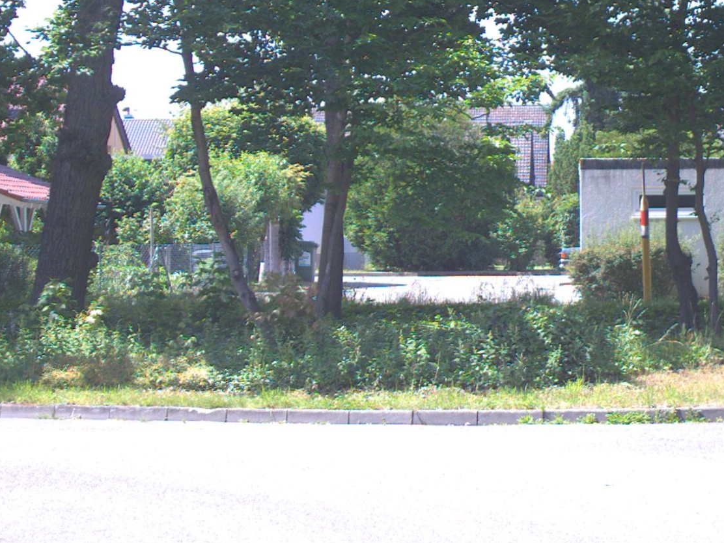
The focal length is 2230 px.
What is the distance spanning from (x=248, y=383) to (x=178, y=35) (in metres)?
3.00

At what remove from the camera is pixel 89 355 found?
20.4 metres

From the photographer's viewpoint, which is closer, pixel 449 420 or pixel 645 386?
pixel 449 420

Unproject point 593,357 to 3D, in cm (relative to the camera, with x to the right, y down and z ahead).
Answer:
(196, 72, 1882)

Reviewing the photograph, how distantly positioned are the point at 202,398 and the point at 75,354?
220 cm

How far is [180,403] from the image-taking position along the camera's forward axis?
18.2 m

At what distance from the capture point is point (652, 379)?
1898 cm

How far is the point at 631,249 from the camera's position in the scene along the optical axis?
120 feet

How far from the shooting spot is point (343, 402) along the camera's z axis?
17903 mm

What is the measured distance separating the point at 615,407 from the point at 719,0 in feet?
19.2

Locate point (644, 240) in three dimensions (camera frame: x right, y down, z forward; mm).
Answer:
(4639, -502, 36599)

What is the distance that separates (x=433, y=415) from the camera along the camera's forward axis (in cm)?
1747

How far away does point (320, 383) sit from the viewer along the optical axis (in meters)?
18.9

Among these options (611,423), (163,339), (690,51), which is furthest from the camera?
(163,339)

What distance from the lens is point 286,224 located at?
52224 millimetres

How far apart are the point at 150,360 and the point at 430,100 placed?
11.2 feet

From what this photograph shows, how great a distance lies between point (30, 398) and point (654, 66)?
24.4ft

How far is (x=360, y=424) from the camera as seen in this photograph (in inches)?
692

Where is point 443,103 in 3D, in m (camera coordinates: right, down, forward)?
(0.74, -1.51, 20.15)

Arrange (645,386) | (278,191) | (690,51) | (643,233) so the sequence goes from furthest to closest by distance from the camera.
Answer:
1. (278,191)
2. (643,233)
3. (690,51)
4. (645,386)

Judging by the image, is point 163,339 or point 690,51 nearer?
point 690,51

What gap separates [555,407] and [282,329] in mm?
4000
